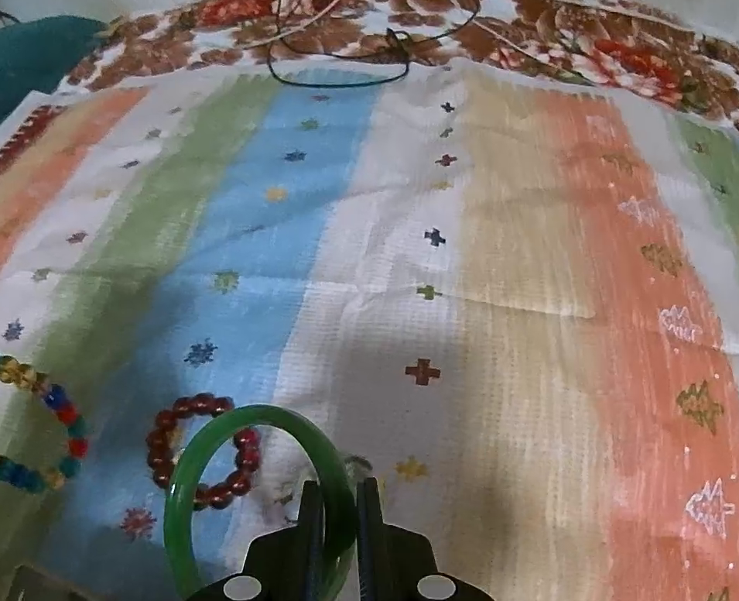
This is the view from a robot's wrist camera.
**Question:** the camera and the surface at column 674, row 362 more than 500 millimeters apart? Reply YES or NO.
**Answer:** NO.

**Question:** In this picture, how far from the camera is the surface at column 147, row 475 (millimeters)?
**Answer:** Approx. 236 millimeters.

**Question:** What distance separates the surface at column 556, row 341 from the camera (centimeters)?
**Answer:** Approx. 28.3 centimeters.

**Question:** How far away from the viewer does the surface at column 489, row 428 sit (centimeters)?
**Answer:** Approx. 24.7 centimeters.

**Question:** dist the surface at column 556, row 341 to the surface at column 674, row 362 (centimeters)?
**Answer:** Approx. 8.9 centimeters.

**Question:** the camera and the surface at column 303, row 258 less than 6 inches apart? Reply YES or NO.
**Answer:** NO.

